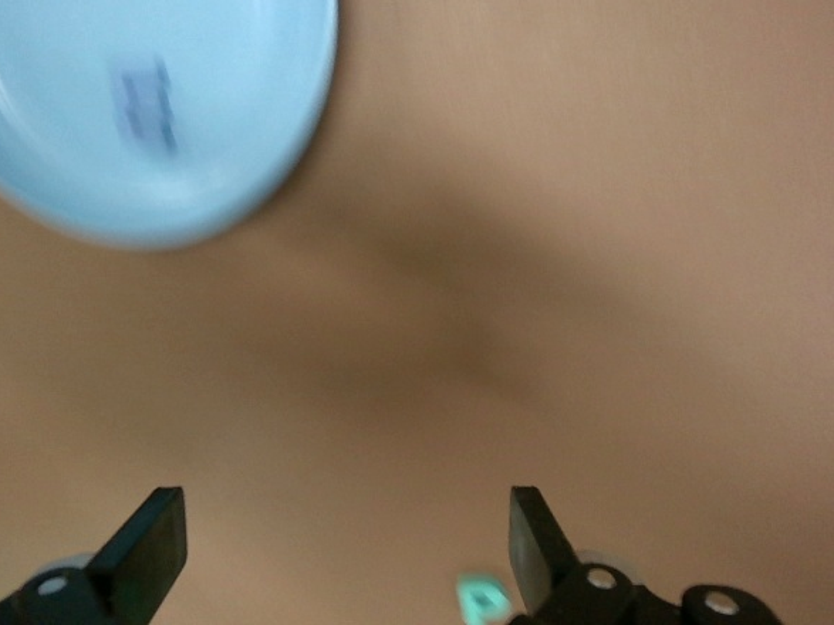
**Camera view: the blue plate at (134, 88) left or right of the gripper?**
left

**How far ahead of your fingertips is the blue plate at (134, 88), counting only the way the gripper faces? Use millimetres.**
92

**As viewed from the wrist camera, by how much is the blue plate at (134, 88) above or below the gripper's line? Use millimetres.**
up by 144

